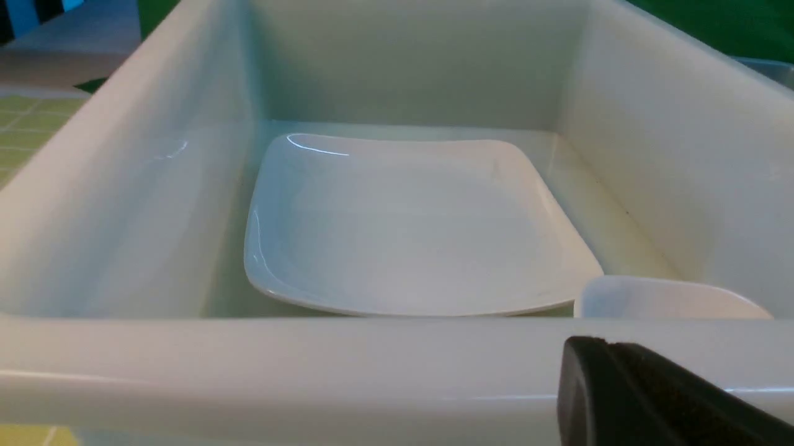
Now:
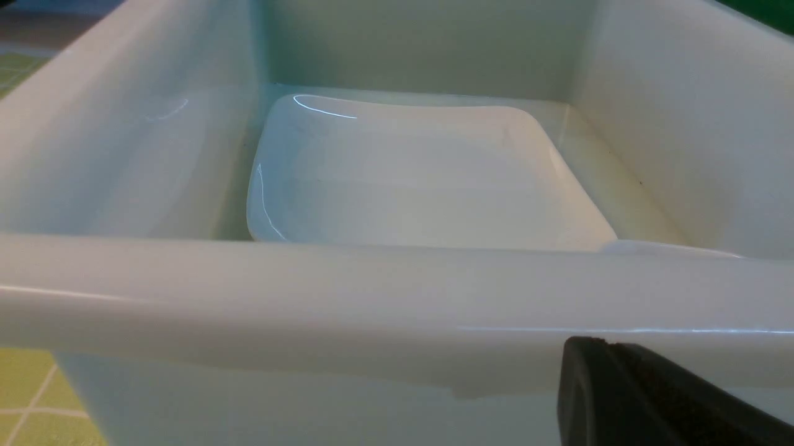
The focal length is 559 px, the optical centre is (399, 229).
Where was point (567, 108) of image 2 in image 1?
[555, 137]
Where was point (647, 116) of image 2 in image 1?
[632, 148]
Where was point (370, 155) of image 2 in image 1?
[364, 191]
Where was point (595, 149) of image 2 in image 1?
[583, 179]
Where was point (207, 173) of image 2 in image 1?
[205, 218]
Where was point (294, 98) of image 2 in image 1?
[288, 137]
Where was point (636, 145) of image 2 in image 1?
[621, 176]
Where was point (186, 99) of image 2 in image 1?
[184, 151]
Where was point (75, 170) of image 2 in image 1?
[80, 241]
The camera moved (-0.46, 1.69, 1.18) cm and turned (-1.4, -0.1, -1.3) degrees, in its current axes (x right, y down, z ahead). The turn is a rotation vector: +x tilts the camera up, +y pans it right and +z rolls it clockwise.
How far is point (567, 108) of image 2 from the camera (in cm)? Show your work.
In image 1: (555, 137)
Lens distortion: small
Corrected for the turn = (555, 137) rotated by (1.4, 0.1, 1.3) degrees = (559, 126)
Parallax in y = 126 − 108 = 18 px
Pixels from centre = 126 − 229 = -103 px
Depth = (focal length × move down − pixels from centre × move ahead) / parallax = (559 × 1.69 − (-103) × 1.18) / 18 = (944.71 − (-121.54)) / 18 = 1066.25 / 18 = 59.2 cm
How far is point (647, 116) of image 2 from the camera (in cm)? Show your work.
In image 1: (632, 148)
Lens distortion: small
Corrected for the turn = (632, 148) rotated by (1.4, 0.1, 1.3) degrees = (636, 139)
Parallax in y = 139 − 116 = 23 px
Pixels from centre = 139 − 229 = -90 px
Depth = (focal length × move down − pixels from centre × move ahead) / parallax = (559 × 1.69 − (-90) × 1.18) / 23 = (944.71 − (-106.2)) / 23 = 1050.91 / 23 = 45.7 cm
